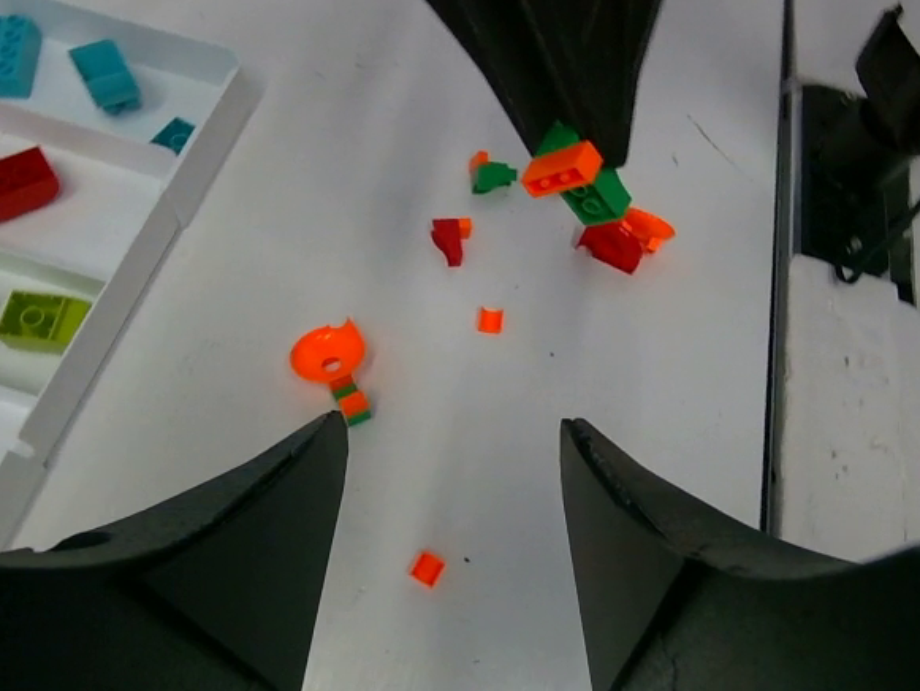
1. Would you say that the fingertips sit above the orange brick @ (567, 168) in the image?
no
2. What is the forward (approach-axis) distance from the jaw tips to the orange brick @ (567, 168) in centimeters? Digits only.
7.5
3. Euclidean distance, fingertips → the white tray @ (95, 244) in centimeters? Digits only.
38.0
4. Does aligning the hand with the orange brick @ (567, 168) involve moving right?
yes
